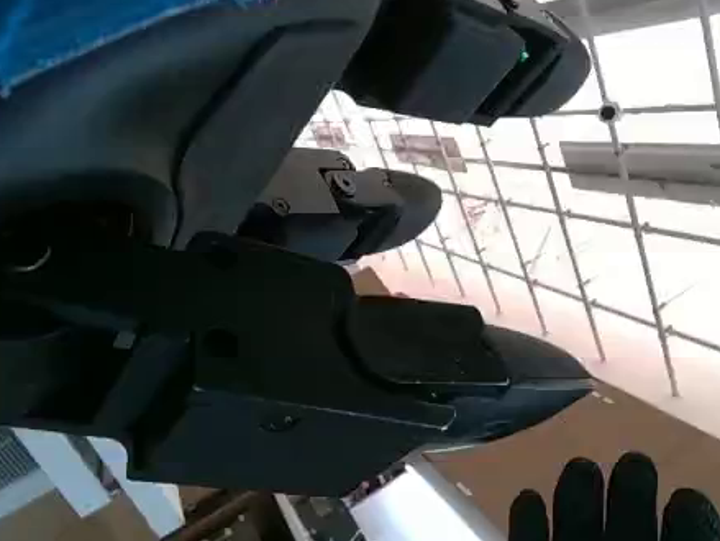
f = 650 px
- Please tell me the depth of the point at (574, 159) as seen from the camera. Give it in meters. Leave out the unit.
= 3.13
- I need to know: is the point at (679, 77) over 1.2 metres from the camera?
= Yes
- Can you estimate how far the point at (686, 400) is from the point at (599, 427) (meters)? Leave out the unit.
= 0.65
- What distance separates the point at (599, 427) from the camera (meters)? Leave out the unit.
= 2.55
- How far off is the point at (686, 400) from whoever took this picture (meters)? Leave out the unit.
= 2.91
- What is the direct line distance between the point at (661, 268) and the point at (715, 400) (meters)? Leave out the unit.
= 0.65
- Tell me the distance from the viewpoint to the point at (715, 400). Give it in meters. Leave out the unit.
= 2.84
